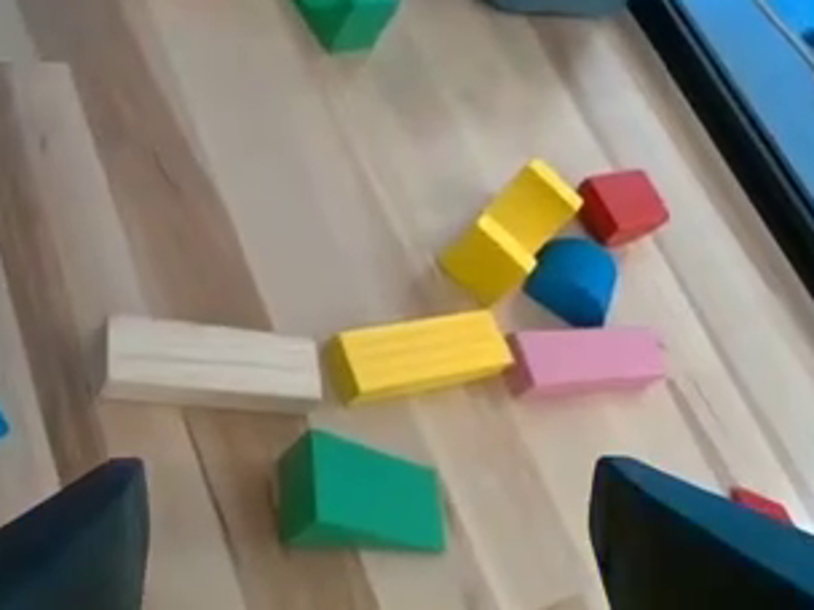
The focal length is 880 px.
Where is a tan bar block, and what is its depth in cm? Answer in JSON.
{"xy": [210, 362], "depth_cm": 28.2}
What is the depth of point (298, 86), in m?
0.38
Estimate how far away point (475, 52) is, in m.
0.45
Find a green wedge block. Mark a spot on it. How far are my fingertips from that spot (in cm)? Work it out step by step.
Where the fingertips would meet: pixel (383, 493), depth ≈ 10.9 cm
Green wedge block: pixel (360, 496), depth ≈ 27.5 cm
Ahead = object depth − fingertip depth = 27.5 − 10.9 = 16.6 cm
Right of the fingertips ≈ 0.9 cm
Down from the fingertips ≈ 2.9 cm
Straight-line distance = √(ahead² + right² + down²) = √(16.6² + 0.9² + 2.9²) = 16.9 cm
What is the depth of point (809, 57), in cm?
258.2
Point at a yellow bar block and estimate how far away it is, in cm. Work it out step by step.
Pixel: (421, 354)
Opposite edges: (411, 322), (423, 390)
Size in pixels = √((423 − 411)² + (390 − 322)²) = 69 px
True size ≈ 2.6 cm
Depth = focal length × true size / size in pixels = 880 × 2.6 / 69 = 33.2 cm
